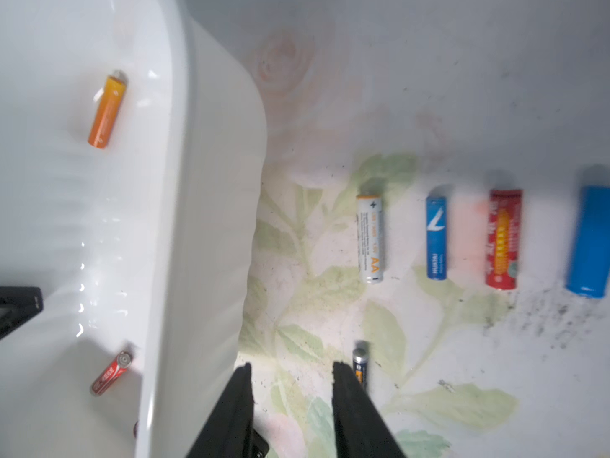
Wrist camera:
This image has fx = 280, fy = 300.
the dark blue battery @ (436, 203) left or right of hand - right
the red cylindrical battery @ (506, 200) left or right of hand - right
Vertical gripper aim correction toward the white AA battery @ (369, 203) (wrist cam) - up
pre-approach fingertip alignment for the orange battery @ (115, 83) - left 11.5 centimetres; up 7.6 centimetres
forward gap from fingertips along the gripper's pointing direction to the white AA battery @ (369, 203) - 7.8 centimetres
fingertip plane to the red cylindrical battery @ (506, 200) - 6.5 centimetres
the white AA battery @ (369, 203) horizontal side vs hand - right
